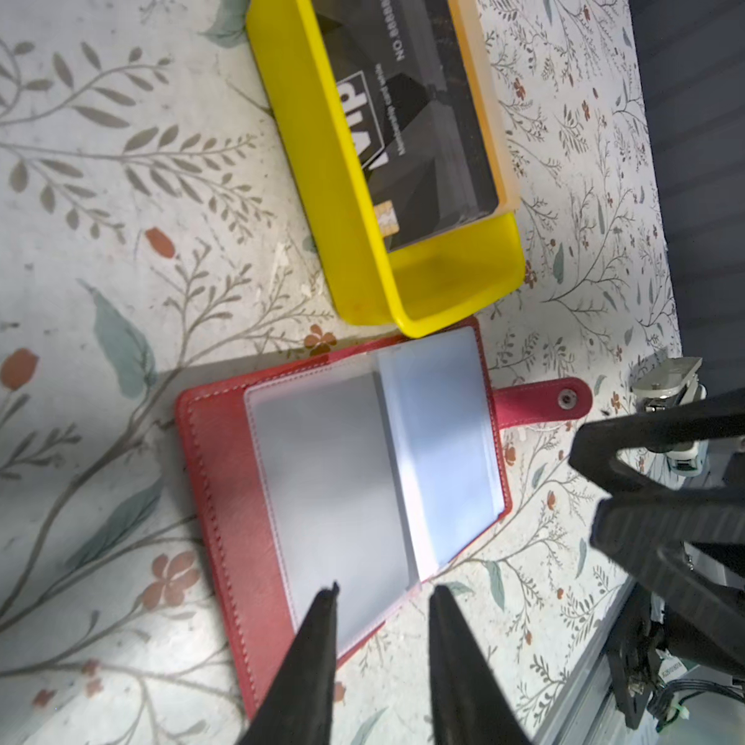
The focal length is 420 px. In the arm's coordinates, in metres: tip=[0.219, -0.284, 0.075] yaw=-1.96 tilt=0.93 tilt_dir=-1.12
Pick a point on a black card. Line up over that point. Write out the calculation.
Black card: at (421, 108)
Spot straight below the gripper: (264, 568)
Gap right in the image ≈ 0.033 m
Gap up in the image ≈ 0.147 m
Image right, in the arm's axes = (cos(yaw), sin(yaw)) = (cos(-1.96), sin(-1.96)) = (-0.379, -0.925)
Image up, in the arm's axes = (-sin(yaw), cos(yaw)) = (0.925, -0.379)
Move = gap right × image right + gap up × image up = 0.033 × (-0.379, -0.925) + 0.147 × (0.925, -0.379) = (0.123, -0.086) m
New position = tip + move = (0.219, -0.284) + (0.123, -0.086) = (0.342, -0.370) m
Distance to move = √(0.123² + (-0.086)²) = 0.150 m
Lined up already (within 0.02 m)? 0.150 ≥ 0.02, so no
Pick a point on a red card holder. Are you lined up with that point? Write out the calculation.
Red card holder: at (223, 515)
Spot straight below the gripper: (264, 568)
Gap right in the image ≈ -0.014 m
Gap up in the image ≈ 0.017 m
Image right, in the arm's axes = (cos(yaw), sin(yaw)) = (cos(-1.96), sin(-1.96)) = (-0.379, -0.925)
Image up, in the arm's axes = (-sin(yaw), cos(yaw)) = (0.925, -0.379)
Move = gap right × image right + gap up × image up = -0.014 × (-0.379, -0.925) + 0.017 × (0.925, -0.379) = (0.021, 0.007) m
New position = tip + move = (0.219, -0.284) + (0.021, 0.007) = (0.240, -0.277) m
Distance to move = √(0.021² + 0.007²) = 0.022 m
Lined up (within 0.02 m)? 0.022 ≥ 0.02, so no
